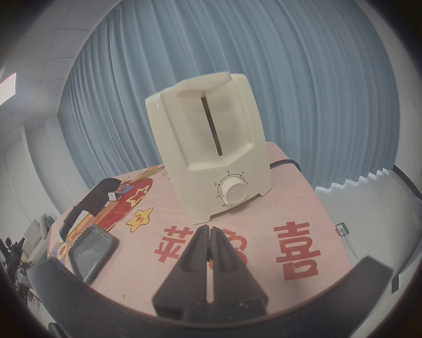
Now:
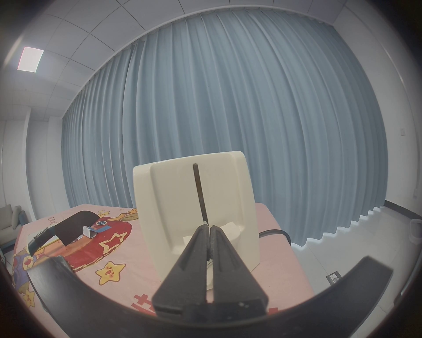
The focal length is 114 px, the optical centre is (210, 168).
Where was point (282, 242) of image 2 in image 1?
[293, 169]
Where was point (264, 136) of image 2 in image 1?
[270, 80]
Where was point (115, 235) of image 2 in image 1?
[139, 190]
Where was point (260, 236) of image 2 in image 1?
[271, 167]
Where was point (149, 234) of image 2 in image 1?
[173, 153]
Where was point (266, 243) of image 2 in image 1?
[277, 171]
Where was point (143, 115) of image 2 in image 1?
[137, 79]
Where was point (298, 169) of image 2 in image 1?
[308, 114]
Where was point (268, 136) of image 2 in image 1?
[275, 80]
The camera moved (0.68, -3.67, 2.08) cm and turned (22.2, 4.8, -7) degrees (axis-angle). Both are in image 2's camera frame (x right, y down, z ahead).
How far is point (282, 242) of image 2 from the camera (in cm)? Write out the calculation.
Match in image 1: (293, 169)
Lens distortion: too large to triangulate
Estimated depth ≈ 15.6 cm
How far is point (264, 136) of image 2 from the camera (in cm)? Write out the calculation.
Match in image 1: (270, 80)
Lens distortion: too large to triangulate
Estimated depth ≈ 78.0 cm
